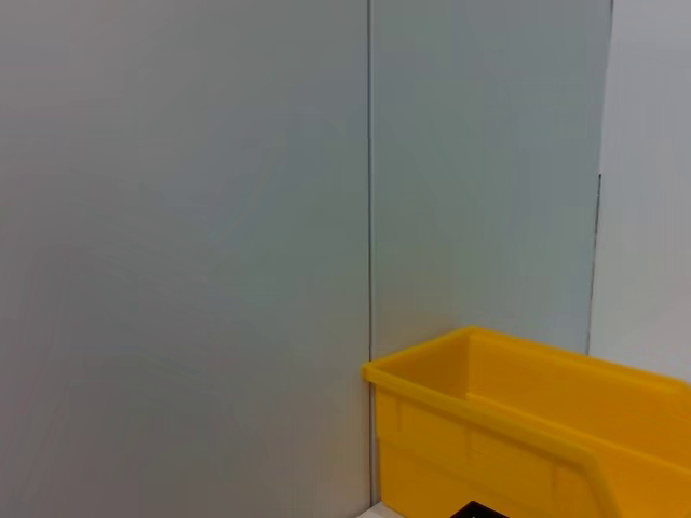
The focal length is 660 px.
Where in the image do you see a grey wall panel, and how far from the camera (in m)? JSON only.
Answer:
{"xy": [183, 217], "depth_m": 0.365}

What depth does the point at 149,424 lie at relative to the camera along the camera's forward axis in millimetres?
370

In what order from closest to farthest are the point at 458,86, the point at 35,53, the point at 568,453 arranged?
1. the point at 35,53
2. the point at 568,453
3. the point at 458,86

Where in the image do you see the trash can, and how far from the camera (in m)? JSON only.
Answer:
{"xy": [519, 433], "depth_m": 0.402}

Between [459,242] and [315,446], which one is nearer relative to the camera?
[315,446]

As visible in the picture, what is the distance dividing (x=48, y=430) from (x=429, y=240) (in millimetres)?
316

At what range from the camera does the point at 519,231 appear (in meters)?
0.64

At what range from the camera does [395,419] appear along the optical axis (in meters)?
0.49

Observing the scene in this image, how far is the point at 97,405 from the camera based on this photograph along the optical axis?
34.6 centimetres

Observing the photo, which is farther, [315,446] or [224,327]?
[315,446]

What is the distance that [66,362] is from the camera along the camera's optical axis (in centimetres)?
33.1

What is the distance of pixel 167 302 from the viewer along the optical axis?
1.202 feet

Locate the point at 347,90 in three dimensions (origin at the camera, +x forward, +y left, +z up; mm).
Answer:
(442, -6, 115)

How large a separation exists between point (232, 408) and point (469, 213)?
27.5cm

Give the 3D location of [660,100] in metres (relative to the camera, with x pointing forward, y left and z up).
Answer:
(0.695, -0.337, 0.169)

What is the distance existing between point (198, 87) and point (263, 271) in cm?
11.8

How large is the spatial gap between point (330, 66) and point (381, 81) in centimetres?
5.1

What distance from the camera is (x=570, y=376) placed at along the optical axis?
1.697ft

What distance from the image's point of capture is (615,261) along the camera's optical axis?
760 mm
